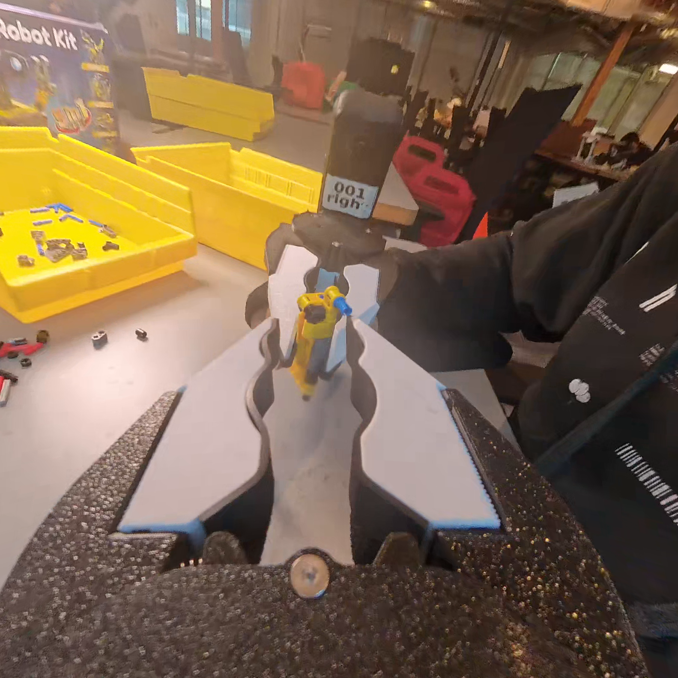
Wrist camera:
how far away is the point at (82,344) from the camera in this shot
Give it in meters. The point at (82,344) sits 0.308 m from the camera.
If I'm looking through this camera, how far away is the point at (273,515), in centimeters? The distance from the camera to the point at (273,515) is 22.4 cm.
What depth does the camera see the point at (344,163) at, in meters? The depth of the point at (344,163) is 0.249 m.
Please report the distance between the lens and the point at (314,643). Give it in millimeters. The camera is separated from the point at (314,643) by 43 mm.
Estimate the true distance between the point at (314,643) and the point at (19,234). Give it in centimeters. A string stretched from the point at (314,643) to the point at (19,234) would measure 58.7 cm.
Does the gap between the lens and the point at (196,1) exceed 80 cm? Yep.
